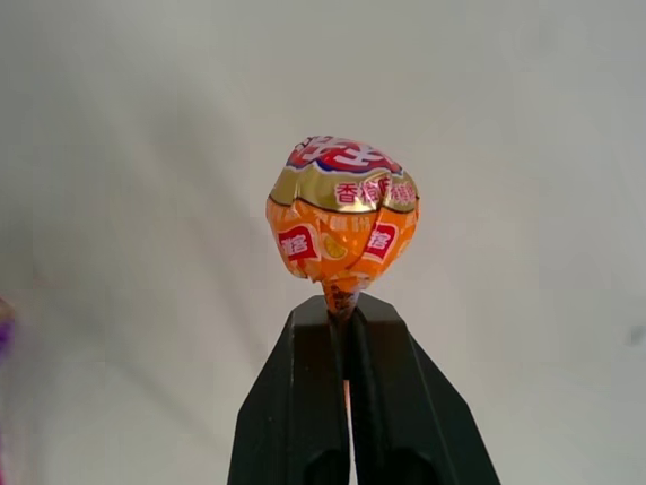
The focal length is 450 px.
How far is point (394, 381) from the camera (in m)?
0.069
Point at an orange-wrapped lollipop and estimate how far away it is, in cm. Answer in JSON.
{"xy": [342, 223], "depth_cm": 7.9}
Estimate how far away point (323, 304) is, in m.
0.091
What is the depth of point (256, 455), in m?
0.062
